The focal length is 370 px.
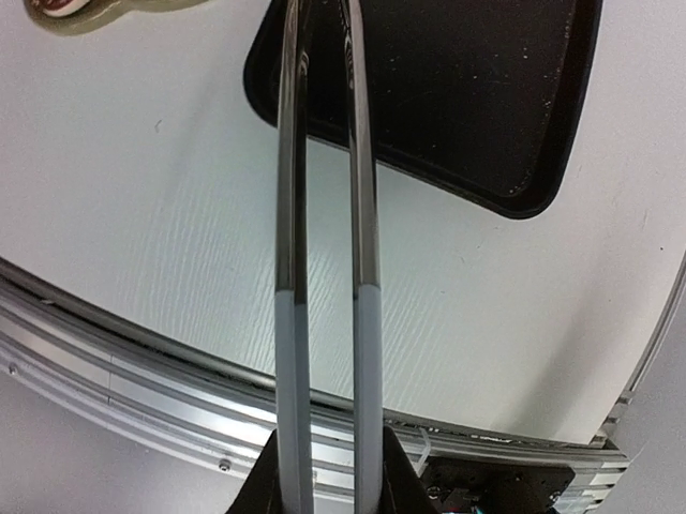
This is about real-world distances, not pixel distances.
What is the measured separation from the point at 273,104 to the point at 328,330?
171 millimetres

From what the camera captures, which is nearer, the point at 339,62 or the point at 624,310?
the point at 339,62

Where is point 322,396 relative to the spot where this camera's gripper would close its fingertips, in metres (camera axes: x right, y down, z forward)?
(-0.011, 0.065, 0.201)

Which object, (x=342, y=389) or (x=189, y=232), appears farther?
(x=342, y=389)

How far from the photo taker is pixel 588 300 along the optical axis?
0.285 meters

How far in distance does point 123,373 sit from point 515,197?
0.353 m

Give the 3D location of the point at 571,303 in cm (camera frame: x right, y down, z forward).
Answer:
(21.4, 4.2, 28.5)

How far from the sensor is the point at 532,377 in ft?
0.984

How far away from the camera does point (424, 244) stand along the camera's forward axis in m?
0.269

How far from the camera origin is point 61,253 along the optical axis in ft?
0.852

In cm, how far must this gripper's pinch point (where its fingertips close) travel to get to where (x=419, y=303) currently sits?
19.7

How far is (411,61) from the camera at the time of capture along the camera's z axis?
23.9 centimetres

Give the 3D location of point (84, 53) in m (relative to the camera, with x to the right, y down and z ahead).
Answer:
(-0.209, -0.170, 0.224)

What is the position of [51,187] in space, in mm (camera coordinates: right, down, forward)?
(-242, -60, 247)

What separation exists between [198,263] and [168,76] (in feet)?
0.479

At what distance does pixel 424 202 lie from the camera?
0.262 m

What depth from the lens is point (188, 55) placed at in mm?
232

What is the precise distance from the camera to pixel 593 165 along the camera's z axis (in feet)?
0.850

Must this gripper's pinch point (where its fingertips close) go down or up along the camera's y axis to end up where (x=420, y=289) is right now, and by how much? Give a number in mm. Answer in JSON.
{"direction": "up", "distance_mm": 28}

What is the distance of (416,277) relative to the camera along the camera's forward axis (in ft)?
0.900

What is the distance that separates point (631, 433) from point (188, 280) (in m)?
0.529

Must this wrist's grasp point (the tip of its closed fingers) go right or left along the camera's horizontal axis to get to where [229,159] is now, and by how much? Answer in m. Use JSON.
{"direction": "left", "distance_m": 0.075}

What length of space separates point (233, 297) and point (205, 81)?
0.163 meters

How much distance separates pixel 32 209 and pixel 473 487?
50.0cm

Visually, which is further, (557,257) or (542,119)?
(557,257)
